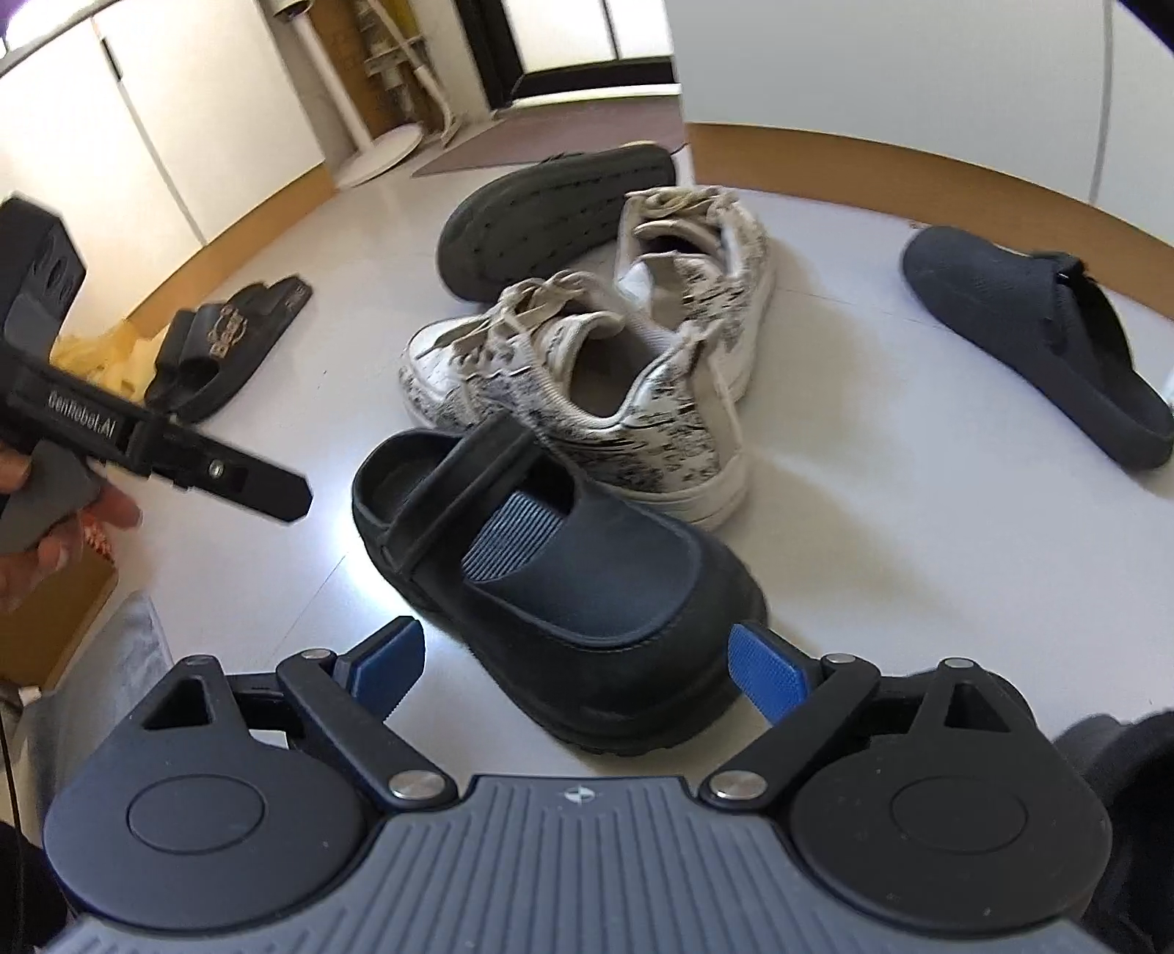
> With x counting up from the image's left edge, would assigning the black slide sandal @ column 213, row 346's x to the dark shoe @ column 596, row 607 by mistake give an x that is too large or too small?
Too small
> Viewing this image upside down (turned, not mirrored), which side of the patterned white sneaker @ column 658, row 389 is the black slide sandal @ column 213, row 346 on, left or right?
Right
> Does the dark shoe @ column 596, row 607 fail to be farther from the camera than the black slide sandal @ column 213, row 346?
Yes
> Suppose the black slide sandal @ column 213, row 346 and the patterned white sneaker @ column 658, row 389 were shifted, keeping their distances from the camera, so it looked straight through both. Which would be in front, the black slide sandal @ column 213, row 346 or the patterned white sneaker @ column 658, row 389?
The patterned white sneaker
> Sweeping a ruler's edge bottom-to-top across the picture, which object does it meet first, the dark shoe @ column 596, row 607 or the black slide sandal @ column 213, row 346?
The dark shoe
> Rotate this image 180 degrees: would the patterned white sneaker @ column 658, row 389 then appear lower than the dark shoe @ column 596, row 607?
Yes
